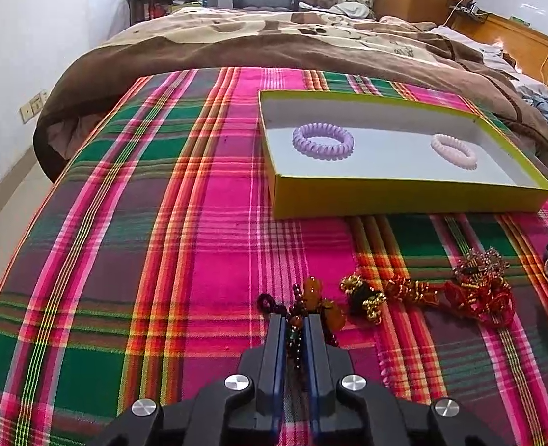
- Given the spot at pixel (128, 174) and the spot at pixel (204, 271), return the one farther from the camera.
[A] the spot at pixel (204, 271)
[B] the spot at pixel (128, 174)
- [B] the spot at pixel (128, 174)
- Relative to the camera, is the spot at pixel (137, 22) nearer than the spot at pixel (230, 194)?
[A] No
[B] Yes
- [A] No
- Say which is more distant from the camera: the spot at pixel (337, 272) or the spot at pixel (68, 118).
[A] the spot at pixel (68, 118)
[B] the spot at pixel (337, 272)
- [A] the spot at pixel (68, 118)
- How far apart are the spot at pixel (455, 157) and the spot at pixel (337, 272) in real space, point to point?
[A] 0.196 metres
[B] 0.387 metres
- [A] 0.196 metres
